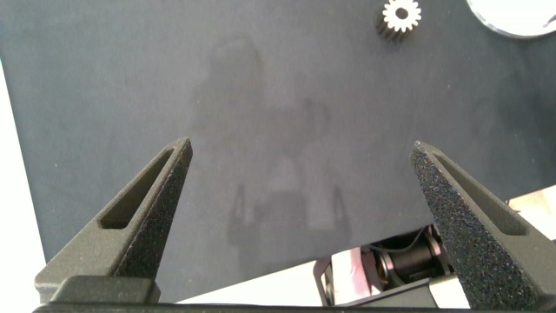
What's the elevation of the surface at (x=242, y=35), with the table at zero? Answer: approximately 0.0cm
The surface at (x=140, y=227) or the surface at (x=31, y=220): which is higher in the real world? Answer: the surface at (x=140, y=227)
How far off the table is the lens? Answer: approximately 32.6cm
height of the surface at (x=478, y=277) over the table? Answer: approximately 24.2cm
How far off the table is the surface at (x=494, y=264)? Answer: approximately 24.9cm
